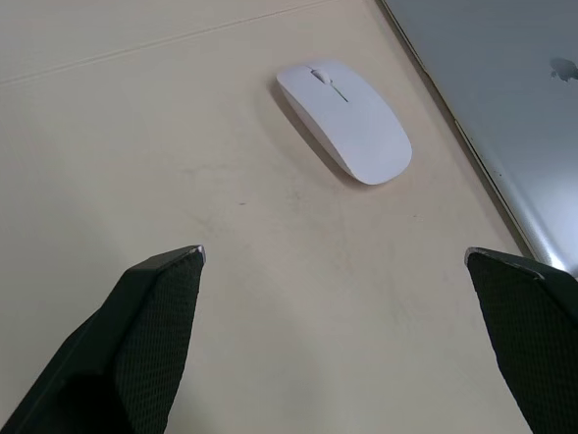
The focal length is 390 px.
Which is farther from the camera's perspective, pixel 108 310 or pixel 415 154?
pixel 415 154

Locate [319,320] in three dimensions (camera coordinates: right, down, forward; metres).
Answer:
(0.015, 0.050, 0.187)

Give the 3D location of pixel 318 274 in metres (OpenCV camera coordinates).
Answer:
(0.016, 0.030, 0.204)

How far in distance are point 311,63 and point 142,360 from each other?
10.18 inches

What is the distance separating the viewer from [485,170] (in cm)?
25.7

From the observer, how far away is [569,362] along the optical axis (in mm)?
62

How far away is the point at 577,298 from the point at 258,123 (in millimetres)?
218

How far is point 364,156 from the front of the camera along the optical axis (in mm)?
246

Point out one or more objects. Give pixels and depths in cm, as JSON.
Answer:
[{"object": "mouse", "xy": [346, 134], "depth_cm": 25.2}]

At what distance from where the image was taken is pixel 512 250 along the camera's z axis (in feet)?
0.684

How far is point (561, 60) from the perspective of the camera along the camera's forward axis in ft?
1.076

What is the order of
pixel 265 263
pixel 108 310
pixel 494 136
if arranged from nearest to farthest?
pixel 108 310 < pixel 265 263 < pixel 494 136

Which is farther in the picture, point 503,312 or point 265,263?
point 265,263

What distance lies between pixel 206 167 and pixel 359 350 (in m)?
0.135

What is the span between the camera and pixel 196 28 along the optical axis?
306mm

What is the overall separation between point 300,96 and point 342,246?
10.9 cm

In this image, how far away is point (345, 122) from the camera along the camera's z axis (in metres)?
0.254

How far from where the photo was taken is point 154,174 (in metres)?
0.227
